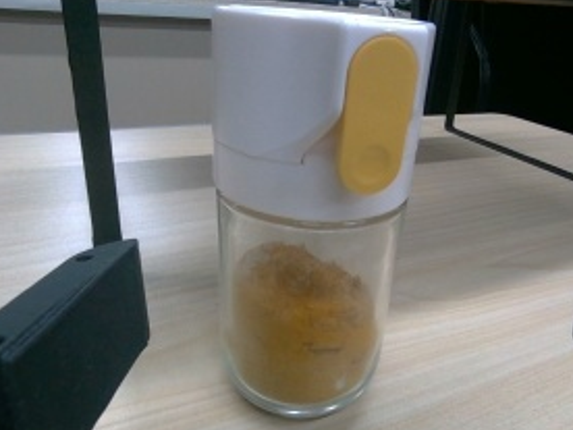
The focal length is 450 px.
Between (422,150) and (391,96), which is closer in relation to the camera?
(391,96)

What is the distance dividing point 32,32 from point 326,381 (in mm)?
1369

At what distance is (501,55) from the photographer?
125.8 centimetres

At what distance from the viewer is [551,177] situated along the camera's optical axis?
0.40m

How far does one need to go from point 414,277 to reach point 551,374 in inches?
3.22

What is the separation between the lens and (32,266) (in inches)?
9.30

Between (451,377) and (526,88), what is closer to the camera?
(451,377)

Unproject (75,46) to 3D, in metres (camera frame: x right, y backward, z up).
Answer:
(-0.081, -0.180, 0.065)

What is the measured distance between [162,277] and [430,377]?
137 millimetres

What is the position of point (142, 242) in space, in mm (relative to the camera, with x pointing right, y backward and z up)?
(-82, -264, -16)

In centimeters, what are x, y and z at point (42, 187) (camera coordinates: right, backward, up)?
(-17.1, -33.0, 1.9)

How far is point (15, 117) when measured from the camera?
1.29 metres

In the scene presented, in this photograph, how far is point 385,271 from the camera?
134 millimetres

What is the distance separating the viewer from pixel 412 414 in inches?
6.17

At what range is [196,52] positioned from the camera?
4.585 feet

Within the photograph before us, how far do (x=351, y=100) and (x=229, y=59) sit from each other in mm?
33

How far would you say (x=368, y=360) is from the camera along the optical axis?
0.15 m

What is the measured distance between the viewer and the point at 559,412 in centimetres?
15.8

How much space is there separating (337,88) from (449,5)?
137.9cm

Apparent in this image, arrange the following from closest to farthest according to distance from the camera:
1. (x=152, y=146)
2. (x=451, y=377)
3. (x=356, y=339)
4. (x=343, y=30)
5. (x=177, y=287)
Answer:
(x=343, y=30) < (x=356, y=339) < (x=451, y=377) < (x=177, y=287) < (x=152, y=146)

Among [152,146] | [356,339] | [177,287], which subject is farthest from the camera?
[152,146]

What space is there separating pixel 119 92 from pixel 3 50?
0.944ft

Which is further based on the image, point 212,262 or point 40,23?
point 40,23
